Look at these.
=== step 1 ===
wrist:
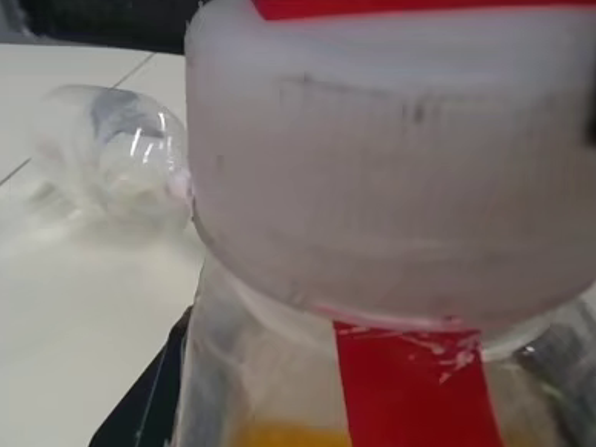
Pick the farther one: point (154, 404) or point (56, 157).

When point (154, 404) and point (56, 157) are compared by camera distance, the farther is point (56, 157).

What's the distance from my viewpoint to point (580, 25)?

Point (580, 25) has a depth from the camera of 62 mm.

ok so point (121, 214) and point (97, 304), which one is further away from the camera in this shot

Checking point (121, 214) against point (97, 304), the farther from the camera turns out to be point (121, 214).

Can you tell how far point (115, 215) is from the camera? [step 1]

The range from the camera to point (115, 215) is 326 mm.

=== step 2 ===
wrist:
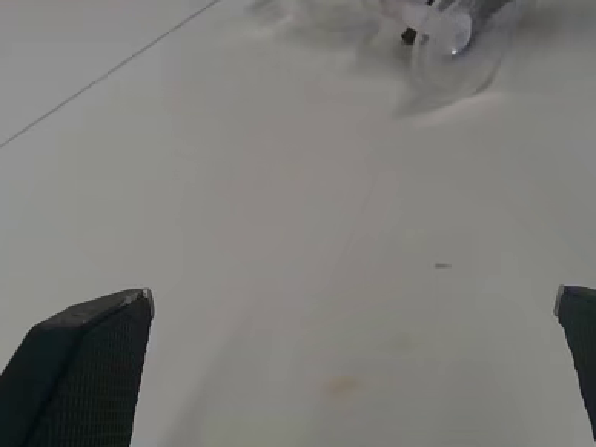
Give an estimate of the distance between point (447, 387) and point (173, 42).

Point (173, 42) lies at a distance from point (447, 387) of about 298 mm.

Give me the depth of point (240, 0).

The distance between the lens and point (240, 0) is 446 mm.

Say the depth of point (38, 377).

Along the camera's viewing axis, point (38, 377) is 68 mm out.

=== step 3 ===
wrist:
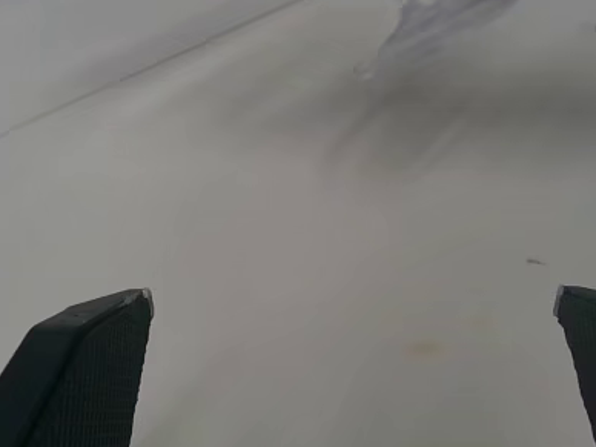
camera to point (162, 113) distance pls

Relative to the camera, point (162, 113) sits at a depth of 295 mm.

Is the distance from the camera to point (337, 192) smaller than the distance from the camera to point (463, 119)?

yes

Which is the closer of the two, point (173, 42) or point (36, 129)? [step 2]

Between point (36, 129) and point (173, 42), the nearer to the camera turns out to be point (36, 129).

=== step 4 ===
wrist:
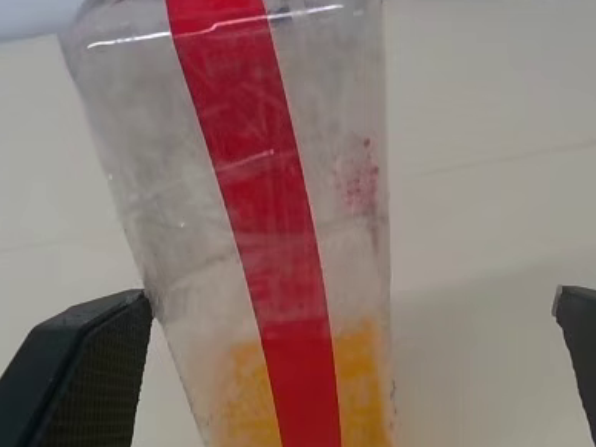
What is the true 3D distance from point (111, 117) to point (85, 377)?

The actual distance between point (111, 117) and point (85, 377) is close to 39 mm.

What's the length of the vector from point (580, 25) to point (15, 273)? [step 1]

The direct distance between point (580, 25) and point (15, 273) works out to 291 mm.

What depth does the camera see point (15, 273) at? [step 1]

Looking through the camera, point (15, 273) is about 297 mm away.

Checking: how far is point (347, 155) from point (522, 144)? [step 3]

The distance from point (347, 155) to point (522, 144) is 85 mm.

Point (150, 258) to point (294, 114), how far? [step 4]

The straight-line distance between point (150, 258) and point (294, 114) is 34 mm.

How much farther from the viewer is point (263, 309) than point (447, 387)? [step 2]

The extra depth of point (263, 309) over point (447, 387) is 30 mm.

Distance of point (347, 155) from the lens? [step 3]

In camera coordinates, point (347, 155) has a depth of 273 mm.

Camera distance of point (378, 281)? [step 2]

Looking through the camera, point (378, 281) is about 217 mm away.

